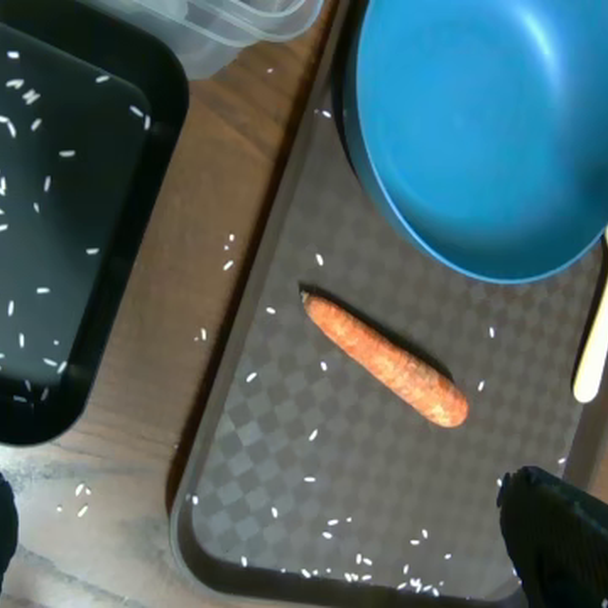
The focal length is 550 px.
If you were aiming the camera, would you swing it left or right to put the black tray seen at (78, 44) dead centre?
left
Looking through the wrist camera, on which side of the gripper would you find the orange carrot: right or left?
right
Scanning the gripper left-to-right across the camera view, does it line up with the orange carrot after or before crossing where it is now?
after
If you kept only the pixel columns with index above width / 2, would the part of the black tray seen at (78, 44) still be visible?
no
